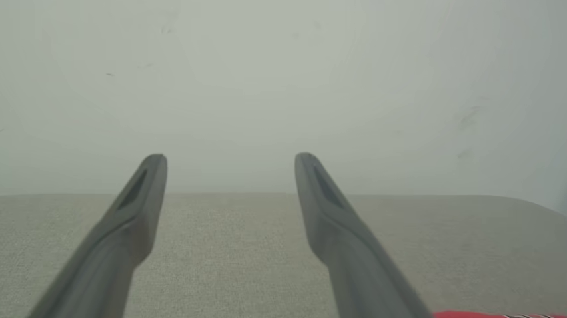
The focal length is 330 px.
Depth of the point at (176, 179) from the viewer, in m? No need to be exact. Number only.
0.70
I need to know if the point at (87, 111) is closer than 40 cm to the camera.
no
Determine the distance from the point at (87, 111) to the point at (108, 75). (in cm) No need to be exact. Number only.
8
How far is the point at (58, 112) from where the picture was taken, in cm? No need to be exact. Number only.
58
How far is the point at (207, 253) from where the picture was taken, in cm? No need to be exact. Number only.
37
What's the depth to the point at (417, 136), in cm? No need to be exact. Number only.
83
